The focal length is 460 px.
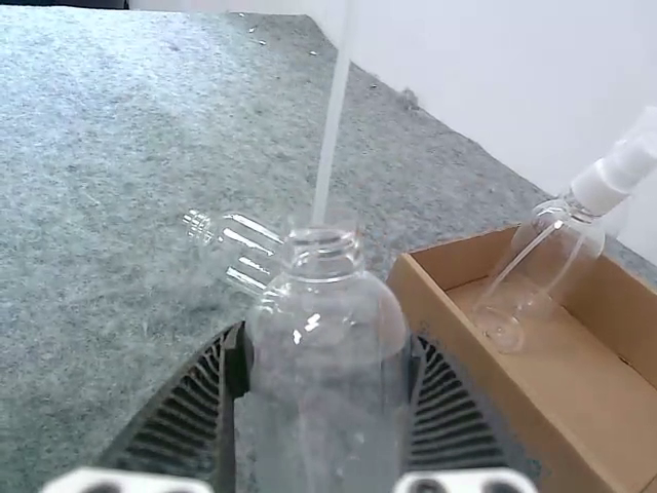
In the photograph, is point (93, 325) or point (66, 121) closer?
point (93, 325)

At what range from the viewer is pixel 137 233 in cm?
29.3

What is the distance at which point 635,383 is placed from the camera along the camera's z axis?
0.995 ft

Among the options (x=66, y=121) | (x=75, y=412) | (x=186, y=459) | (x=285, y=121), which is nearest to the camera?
(x=186, y=459)

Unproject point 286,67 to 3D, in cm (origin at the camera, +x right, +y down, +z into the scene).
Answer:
(-6.4, -22.2, 57.2)

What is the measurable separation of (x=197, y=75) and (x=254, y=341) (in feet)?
1.451

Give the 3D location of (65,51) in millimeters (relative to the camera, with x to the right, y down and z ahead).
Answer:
(-271, -194, 459)

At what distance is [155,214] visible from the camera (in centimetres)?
31.0

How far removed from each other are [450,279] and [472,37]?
33.0 centimetres

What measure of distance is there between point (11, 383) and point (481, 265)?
0.928ft

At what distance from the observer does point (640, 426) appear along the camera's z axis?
0.913ft

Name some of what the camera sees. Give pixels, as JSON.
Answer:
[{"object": "small clear plastic bottle", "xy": [323, 308]}]

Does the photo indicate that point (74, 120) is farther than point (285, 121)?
No

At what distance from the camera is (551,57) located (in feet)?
1.509

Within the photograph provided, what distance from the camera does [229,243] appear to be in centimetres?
30.6

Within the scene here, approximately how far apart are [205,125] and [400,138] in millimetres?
206

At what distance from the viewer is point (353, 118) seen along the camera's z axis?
51.0 centimetres

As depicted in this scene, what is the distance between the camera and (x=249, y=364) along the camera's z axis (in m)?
0.122
